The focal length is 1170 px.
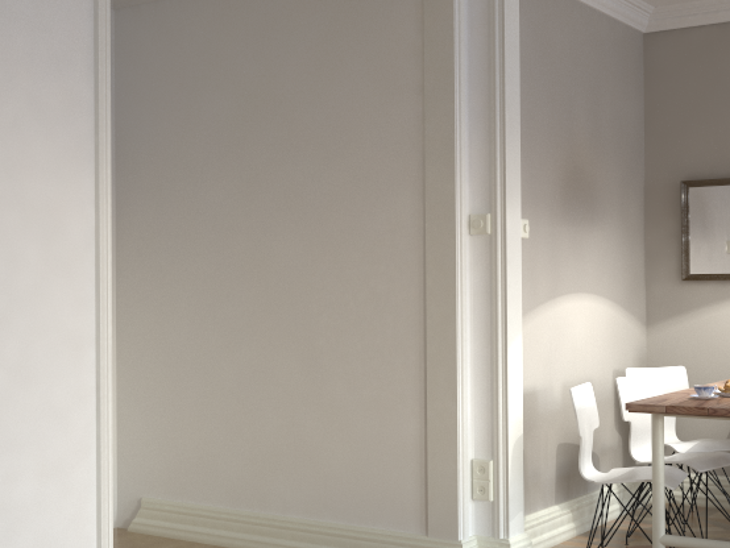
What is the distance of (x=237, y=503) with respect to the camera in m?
5.51

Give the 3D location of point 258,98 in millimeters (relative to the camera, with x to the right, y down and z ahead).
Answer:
(-499, -825, 5463)

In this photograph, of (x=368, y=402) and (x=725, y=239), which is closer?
(x=368, y=402)

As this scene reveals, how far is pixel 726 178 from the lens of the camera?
652 cm

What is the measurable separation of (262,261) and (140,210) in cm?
83

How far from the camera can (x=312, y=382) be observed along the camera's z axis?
528 centimetres

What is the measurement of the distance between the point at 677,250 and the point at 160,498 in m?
3.18

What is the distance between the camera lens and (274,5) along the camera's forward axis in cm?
542

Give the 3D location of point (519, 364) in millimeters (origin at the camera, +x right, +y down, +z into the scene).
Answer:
(655, 384, 5017)

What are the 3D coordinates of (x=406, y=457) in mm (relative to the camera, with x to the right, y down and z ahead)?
(175, 787, 5022)

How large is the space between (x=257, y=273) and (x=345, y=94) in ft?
3.07

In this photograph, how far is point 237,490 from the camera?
217 inches

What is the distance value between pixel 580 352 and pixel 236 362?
1.75 meters

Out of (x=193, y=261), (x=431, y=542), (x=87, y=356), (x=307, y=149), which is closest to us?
(x=87, y=356)

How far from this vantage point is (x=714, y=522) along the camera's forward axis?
6.14 meters

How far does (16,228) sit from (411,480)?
101 inches

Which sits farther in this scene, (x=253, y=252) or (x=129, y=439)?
(x=129, y=439)

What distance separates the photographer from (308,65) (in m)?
5.31

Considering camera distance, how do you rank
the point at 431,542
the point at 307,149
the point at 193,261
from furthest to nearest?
the point at 193,261 → the point at 307,149 → the point at 431,542

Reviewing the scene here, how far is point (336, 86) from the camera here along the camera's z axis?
522 centimetres

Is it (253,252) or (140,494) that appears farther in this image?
(140,494)

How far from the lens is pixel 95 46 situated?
315cm

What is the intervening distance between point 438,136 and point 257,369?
141 cm
